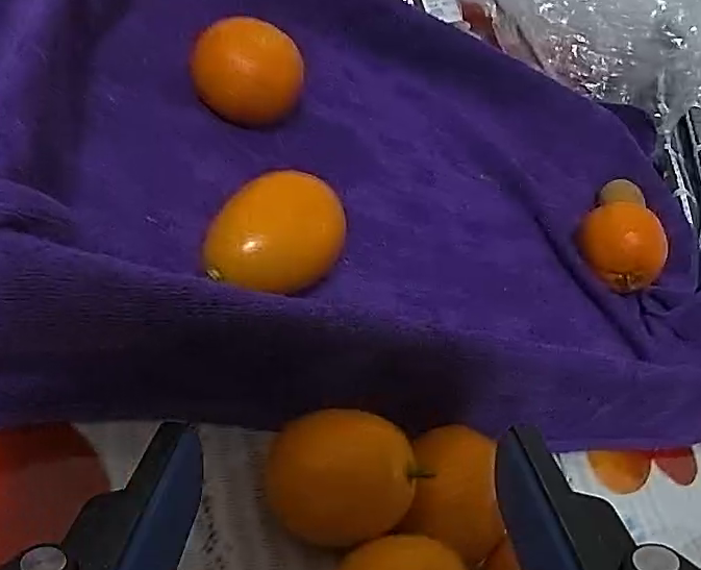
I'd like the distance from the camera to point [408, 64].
Approx. 31.4 cm.
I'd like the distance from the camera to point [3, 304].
Approx. 10.2 cm.
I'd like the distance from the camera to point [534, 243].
Approx. 27.9 cm.
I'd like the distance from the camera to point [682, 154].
Approx. 42.2 cm.
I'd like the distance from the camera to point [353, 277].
Approx. 20.1 cm.
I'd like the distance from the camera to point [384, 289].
Approx. 20.6 cm.
